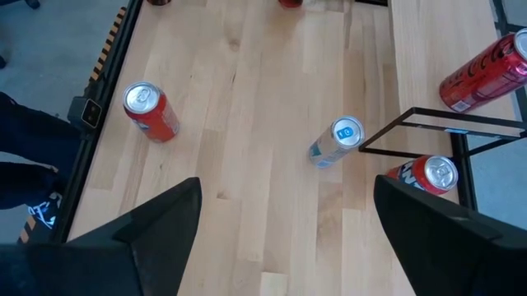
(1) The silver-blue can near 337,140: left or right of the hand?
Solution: right
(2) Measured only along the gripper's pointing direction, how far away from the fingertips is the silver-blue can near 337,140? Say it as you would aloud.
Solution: eleven inches
